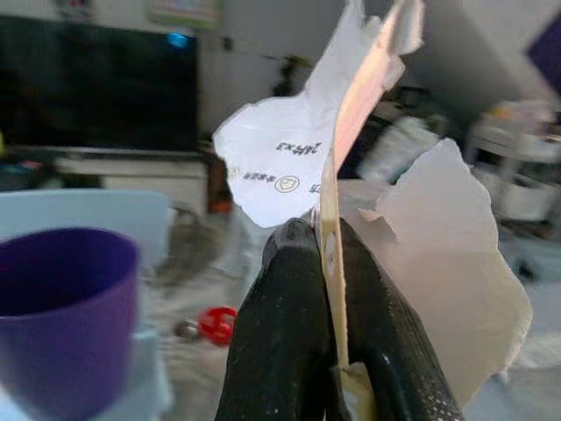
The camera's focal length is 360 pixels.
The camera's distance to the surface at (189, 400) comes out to 858mm.
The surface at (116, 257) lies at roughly 847mm from the camera.
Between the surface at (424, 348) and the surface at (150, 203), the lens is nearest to the surface at (424, 348).
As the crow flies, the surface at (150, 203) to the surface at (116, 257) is 153mm.
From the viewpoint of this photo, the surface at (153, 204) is 896mm away.
